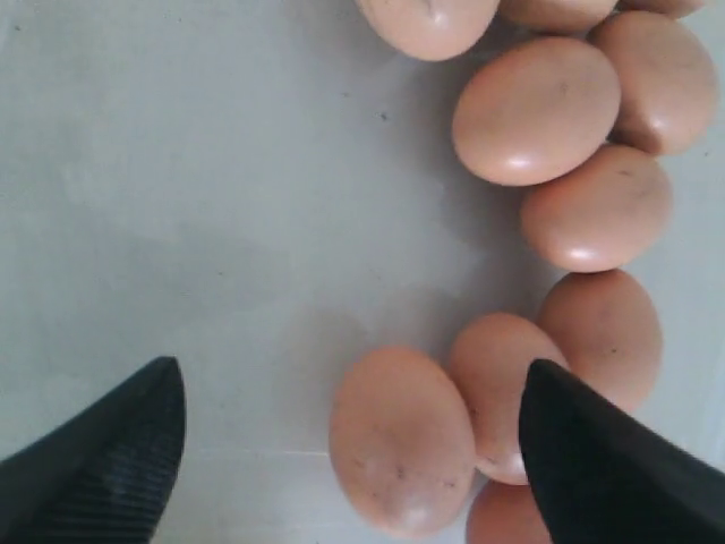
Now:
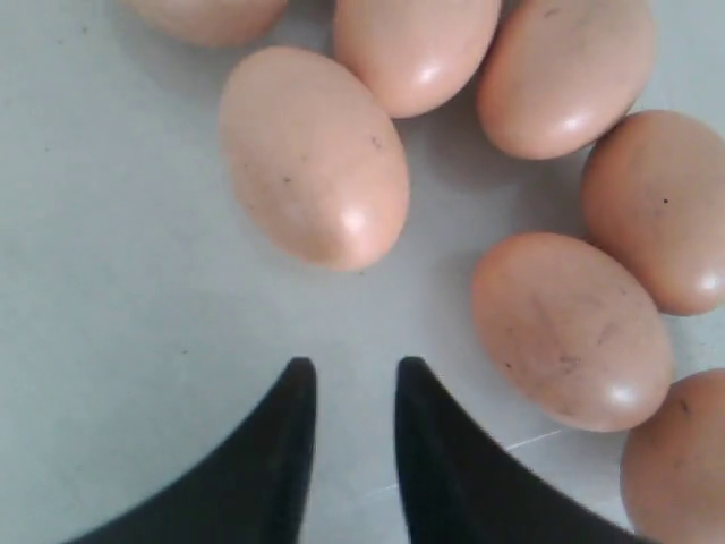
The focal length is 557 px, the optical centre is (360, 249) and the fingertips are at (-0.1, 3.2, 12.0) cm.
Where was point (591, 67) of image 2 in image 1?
[626, 228]
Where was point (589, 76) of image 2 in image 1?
[620, 233]
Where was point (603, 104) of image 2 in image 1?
[612, 256]
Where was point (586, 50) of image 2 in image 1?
[634, 215]
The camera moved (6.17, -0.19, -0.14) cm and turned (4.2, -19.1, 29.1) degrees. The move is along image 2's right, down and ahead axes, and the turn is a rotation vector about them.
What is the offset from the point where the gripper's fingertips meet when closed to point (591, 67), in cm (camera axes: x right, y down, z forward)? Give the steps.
In image 1: (626, 228)
Lens distortion: small
With the camera's turn undone = (626, 228) rotated by (-4.2, 19.1, -29.1) degrees = (846, 56)
Shift in x = 846 - 591 = 255 px
Pixels from centre = 846 - 360 = 486 px
Depth = (focal length * move right - pixels from centre * move ahead) / shift = (557 * 6.17 - 486 * (-0.14)) / 255 = (3436.69 - (-68.04)) / 255 = 3504.73 / 255 = 13.7 cm
Right of the camera = (x - centre x) * depth / focal length = (591 - 360) * 13.7 / 557 = 5.7 cm
Down from the camera = (y - centre y) * depth / focal length = (67 - 249) * 13.7 / 557 = -4.5 cm
Offset = (right, down, depth) - fingertips = (5.7, -4.5, 13.7) - (-0.1, 3.2, 12.0) = (5.8, -7.7, 1.7) cm
Would closing now pinch that exact spot? no
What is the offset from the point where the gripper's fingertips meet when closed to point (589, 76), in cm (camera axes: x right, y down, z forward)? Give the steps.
In image 1: (620, 233)
Lens distortion: small
With the camera's turn undone = (620, 233) rotated by (-4.2, 19.1, -29.1) degrees = (842, 66)
Shift in x = 842 - 589 = 253 px
Pixels from centre = 842 - 360 = 482 px
Depth = (focal length * move right - pixels from centre * move ahead) / shift = (557 * 6.17 - 482 * (-0.14)) / 253 = (3436.69 - (-67.48)) / 253 = 3504.17 / 253 = 13.9 cm
Right of the camera = (x - centre x) * depth / focal length = (589 - 360) * 13.9 / 557 = 5.7 cm
Down from the camera = (y - centre y) * depth / focal length = (76 - 249) * 13.9 / 557 = -4.3 cm
Offset = (right, down, depth) - fingertips = (5.7, -4.3, 13.9) - (-0.1, 3.2, 12.0) = (5.8, -7.5, 1.9) cm
Would closing now pinch that exact spot? no
